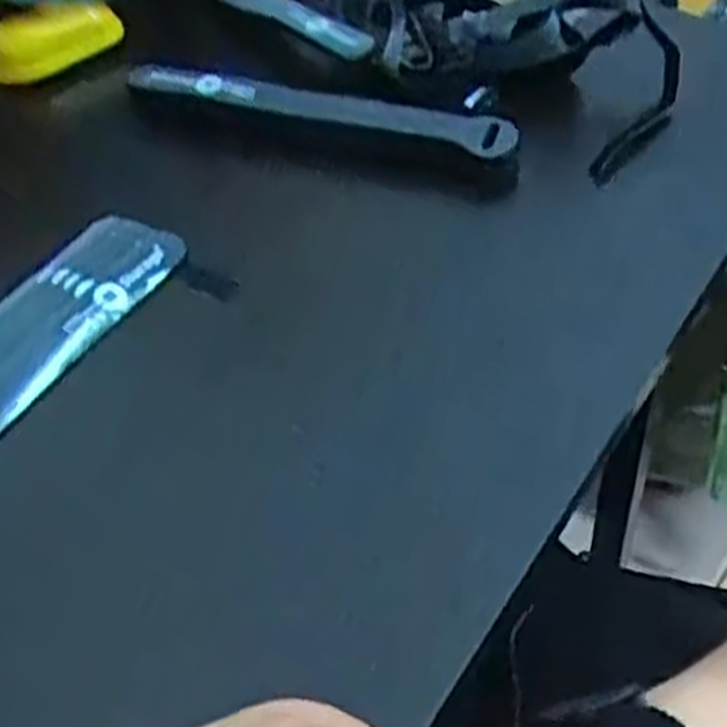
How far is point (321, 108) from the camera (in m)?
0.497
